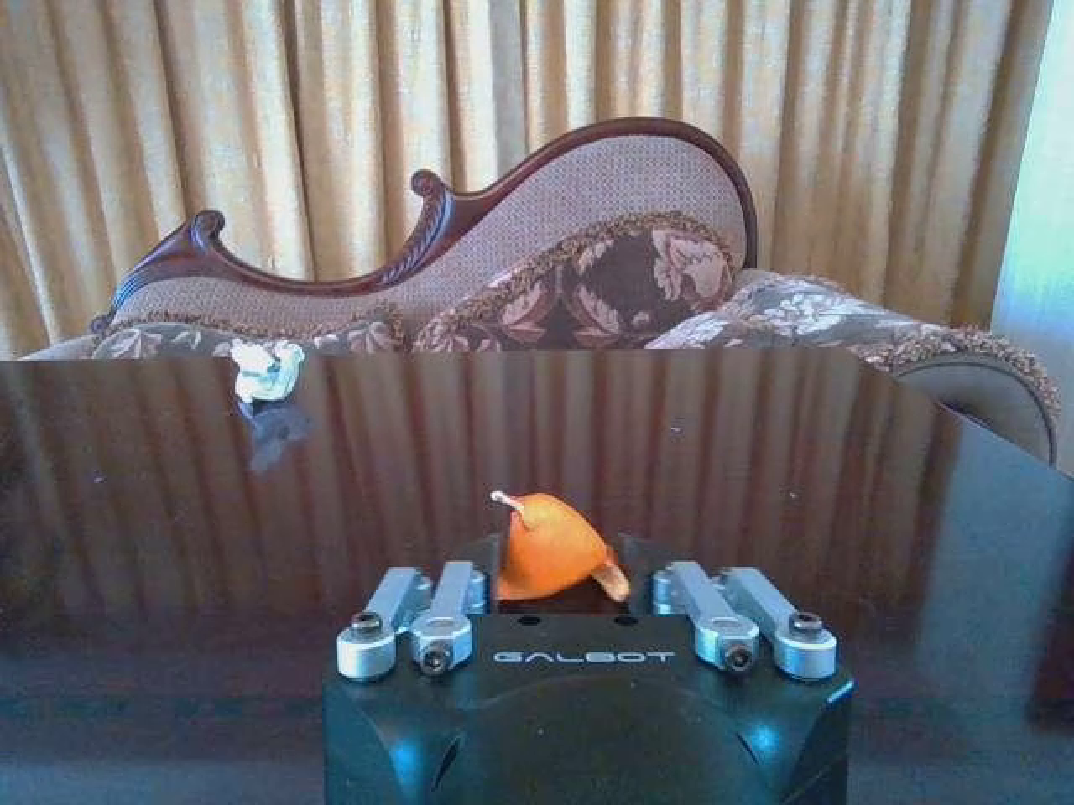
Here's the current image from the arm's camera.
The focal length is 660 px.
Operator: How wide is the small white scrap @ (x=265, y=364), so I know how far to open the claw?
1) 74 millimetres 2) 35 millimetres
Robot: 2
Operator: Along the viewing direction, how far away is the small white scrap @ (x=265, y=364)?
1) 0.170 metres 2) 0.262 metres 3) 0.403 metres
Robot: 3
